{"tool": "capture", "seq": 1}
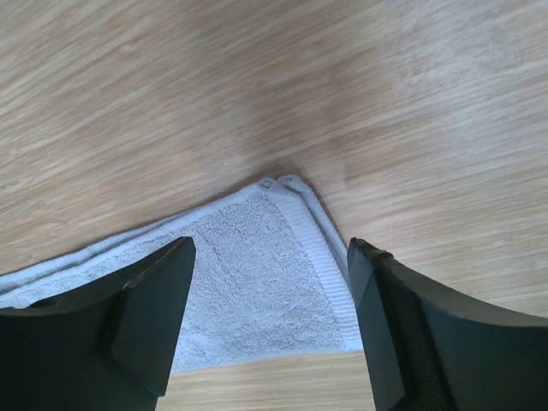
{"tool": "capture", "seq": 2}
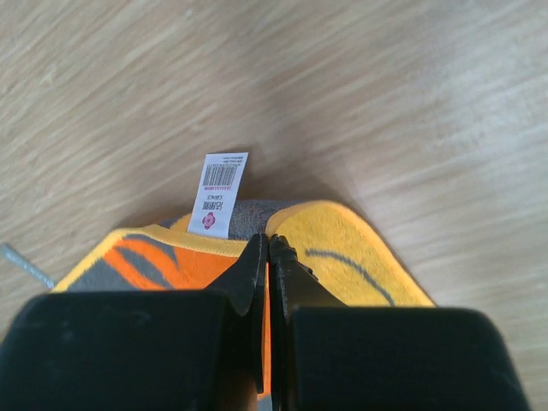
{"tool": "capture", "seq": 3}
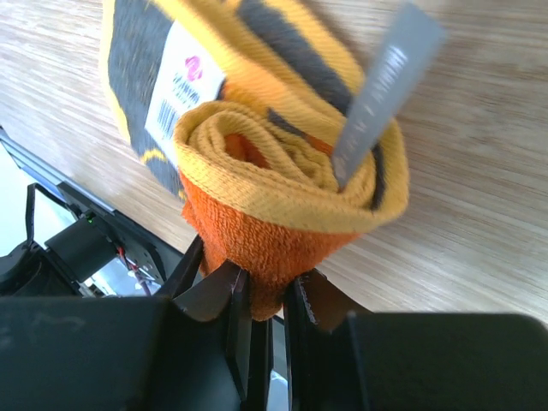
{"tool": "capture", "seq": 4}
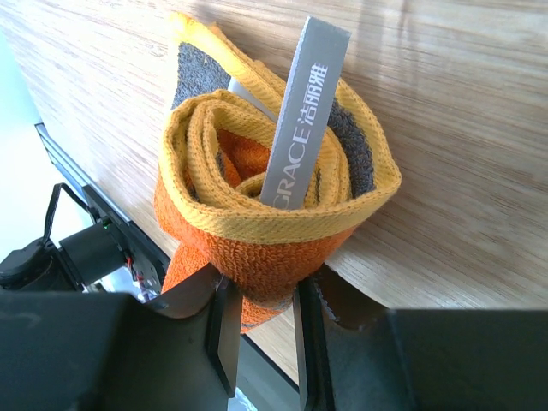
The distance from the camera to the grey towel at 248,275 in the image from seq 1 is 21.8 cm.
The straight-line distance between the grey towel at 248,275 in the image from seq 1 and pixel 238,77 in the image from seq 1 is 12.3 cm.
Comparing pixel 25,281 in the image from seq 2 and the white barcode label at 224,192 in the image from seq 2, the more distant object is pixel 25,281 in the image from seq 2.
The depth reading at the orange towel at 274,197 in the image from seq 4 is 9.0 cm.
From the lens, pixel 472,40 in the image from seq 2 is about 14.3 cm away.
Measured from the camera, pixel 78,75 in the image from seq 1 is 16.3 cm away.
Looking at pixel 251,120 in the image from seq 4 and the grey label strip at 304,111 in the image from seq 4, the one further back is pixel 251,120 in the image from seq 4.
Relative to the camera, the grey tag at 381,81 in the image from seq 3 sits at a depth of 9.6 cm.
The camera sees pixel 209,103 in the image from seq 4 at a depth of 10.1 cm.
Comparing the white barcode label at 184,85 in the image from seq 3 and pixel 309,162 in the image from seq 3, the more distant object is the white barcode label at 184,85 in the image from seq 3.
